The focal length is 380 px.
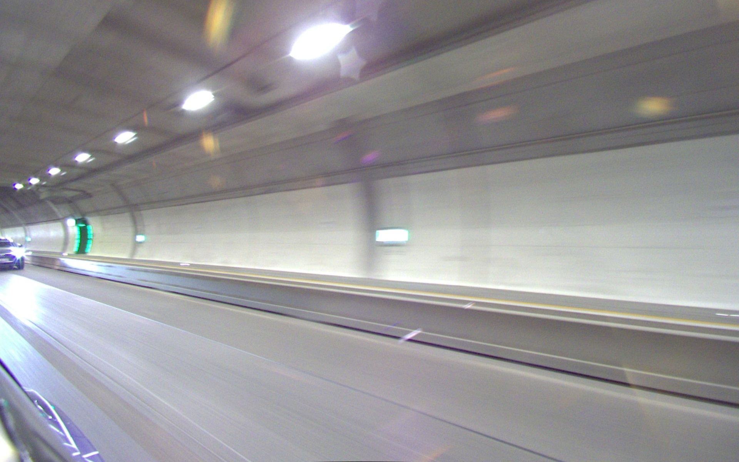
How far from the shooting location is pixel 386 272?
11388 mm

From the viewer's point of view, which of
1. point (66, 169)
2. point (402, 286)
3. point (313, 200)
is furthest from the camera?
point (66, 169)

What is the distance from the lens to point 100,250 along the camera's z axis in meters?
29.3

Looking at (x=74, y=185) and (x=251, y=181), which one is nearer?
(x=251, y=181)

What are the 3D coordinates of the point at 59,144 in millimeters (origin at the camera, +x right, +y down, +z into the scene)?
(-11724, -3210, 14820)

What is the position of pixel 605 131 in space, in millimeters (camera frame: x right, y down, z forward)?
(4773, -1888, 7579)

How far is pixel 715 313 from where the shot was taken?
648 centimetres

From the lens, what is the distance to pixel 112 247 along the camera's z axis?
1085 inches

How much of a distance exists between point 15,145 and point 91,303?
434 inches

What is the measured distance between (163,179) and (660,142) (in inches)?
790

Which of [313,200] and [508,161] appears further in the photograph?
[313,200]

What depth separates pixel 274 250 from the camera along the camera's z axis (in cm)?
1518

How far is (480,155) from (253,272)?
10.3 meters

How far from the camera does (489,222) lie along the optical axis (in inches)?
376

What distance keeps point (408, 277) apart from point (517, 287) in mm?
3024

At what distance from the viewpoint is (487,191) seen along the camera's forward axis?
9.48 meters

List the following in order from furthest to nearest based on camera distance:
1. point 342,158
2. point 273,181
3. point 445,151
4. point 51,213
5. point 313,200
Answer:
point 51,213
point 273,181
point 313,200
point 342,158
point 445,151

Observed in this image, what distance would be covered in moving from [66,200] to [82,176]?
12.7 meters

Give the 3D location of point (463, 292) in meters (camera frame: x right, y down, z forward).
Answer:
(2.39, 1.46, 9.17)

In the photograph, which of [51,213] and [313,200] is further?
[51,213]

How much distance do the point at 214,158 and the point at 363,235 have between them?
7.66 meters

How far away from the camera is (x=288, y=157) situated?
13395 mm

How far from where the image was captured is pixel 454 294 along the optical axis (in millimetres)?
8831
